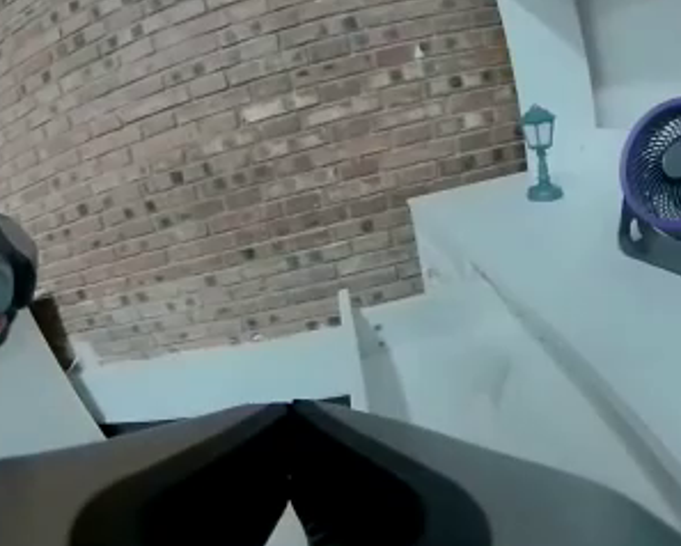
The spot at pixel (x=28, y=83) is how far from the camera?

0.799 m

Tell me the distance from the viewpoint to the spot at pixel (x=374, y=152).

1.000 m

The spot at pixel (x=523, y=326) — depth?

0.547 m

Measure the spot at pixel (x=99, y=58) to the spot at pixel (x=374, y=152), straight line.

0.925 m

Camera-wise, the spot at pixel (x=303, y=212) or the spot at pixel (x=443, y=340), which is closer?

the spot at pixel (x=443, y=340)

